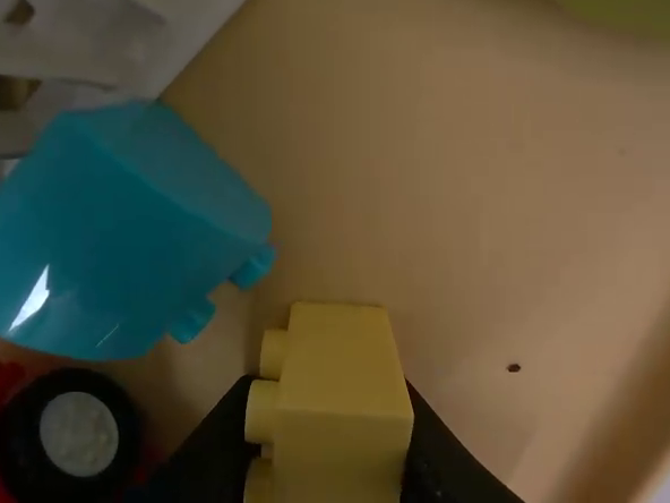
How far is the pale yellow block located at x=342, y=402 from where the fingertips are in metres? Answer: roughly 0.034 m
